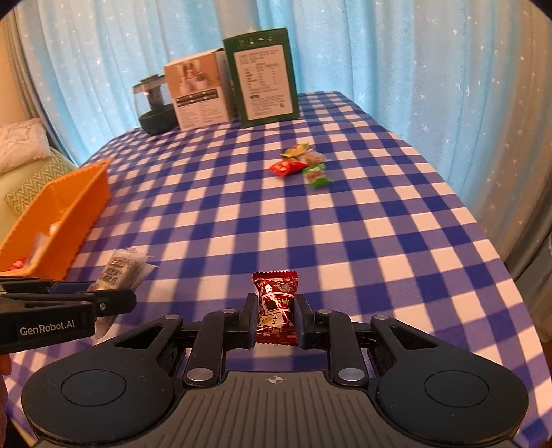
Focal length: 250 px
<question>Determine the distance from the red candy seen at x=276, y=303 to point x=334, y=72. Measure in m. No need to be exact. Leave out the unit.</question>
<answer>0.77</answer>
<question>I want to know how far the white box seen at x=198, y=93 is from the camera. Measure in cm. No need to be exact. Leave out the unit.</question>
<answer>53</answer>
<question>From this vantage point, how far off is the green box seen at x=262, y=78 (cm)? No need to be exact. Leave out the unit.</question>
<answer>44</answer>
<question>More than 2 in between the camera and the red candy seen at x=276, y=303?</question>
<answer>yes</answer>
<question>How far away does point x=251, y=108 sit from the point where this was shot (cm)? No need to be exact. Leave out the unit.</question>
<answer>49</answer>
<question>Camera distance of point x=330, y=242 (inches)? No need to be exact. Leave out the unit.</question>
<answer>10</answer>
